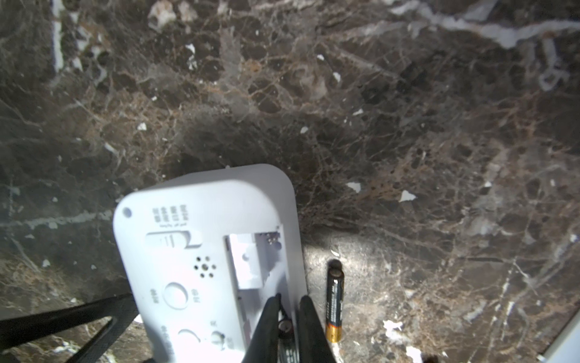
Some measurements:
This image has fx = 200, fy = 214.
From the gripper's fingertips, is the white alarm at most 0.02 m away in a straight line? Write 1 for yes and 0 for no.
0
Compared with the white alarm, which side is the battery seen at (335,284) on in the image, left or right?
right
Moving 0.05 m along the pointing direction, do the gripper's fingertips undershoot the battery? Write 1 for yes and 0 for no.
0
